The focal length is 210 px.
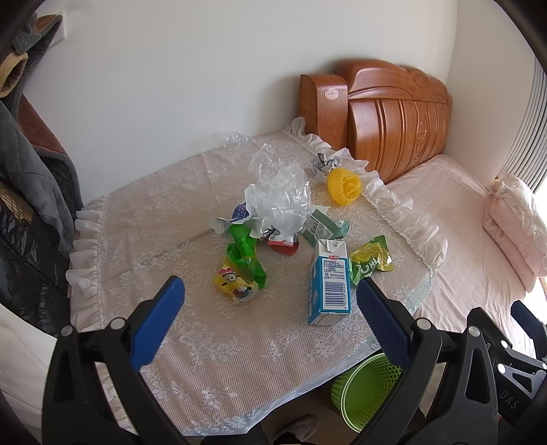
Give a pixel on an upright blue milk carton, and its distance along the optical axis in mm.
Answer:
[330,282], 243 mm

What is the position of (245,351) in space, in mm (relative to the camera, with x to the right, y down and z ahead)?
(-32, 174, 245)

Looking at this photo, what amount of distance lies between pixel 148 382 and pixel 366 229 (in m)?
0.457

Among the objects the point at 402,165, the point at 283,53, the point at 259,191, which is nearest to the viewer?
the point at 259,191

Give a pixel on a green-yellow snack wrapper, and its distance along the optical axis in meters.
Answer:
(370, 259), 0.298 meters

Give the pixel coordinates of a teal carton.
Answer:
(323,225)

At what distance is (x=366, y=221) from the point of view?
0.388 m

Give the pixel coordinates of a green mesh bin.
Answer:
[365,390]

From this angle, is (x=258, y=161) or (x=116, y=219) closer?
(x=258, y=161)

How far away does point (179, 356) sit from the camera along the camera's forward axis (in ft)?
0.767

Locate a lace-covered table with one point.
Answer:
(239, 359)

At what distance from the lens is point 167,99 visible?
420 mm

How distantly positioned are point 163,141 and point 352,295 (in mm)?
563

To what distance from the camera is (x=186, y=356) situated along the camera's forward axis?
235 mm

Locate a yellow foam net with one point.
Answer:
(343,186)

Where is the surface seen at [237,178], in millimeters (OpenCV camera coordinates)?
(-74, -102, 476)

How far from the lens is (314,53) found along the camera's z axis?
49.5 cm

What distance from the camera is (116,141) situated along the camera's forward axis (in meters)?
0.412

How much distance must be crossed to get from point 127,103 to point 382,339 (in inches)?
23.93

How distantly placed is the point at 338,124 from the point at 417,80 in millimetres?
632

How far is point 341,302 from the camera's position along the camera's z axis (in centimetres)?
22.7

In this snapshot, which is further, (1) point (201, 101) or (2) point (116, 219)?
(1) point (201, 101)

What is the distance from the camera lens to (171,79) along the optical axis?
392 mm
